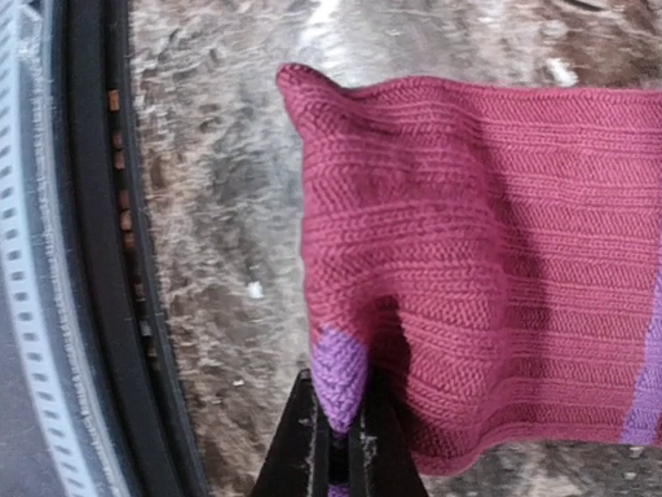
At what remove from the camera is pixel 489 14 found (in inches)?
3.81

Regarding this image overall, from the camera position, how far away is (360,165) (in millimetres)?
70

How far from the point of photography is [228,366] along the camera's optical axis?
0.469ft

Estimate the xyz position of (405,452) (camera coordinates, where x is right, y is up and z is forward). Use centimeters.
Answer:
(1.0, -2.8, 5.5)

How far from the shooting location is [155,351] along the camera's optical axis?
0.511 feet

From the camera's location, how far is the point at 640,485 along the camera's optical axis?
9.3 cm

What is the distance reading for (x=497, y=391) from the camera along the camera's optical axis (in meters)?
0.083

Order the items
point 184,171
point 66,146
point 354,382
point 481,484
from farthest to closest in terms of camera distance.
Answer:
point 66,146
point 184,171
point 481,484
point 354,382

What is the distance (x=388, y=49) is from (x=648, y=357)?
0.100 m

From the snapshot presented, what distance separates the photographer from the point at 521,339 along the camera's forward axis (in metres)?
0.091

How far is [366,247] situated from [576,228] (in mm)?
49

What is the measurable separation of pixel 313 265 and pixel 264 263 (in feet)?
0.208

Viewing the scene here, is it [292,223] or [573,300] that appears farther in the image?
[292,223]

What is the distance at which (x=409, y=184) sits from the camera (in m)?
0.073

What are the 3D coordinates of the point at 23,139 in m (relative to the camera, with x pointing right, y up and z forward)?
(-0.150, 0.052, 0.176)

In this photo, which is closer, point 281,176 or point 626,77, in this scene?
point 626,77

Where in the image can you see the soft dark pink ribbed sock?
(503, 253)

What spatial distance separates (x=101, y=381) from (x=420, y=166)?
0.558 feet
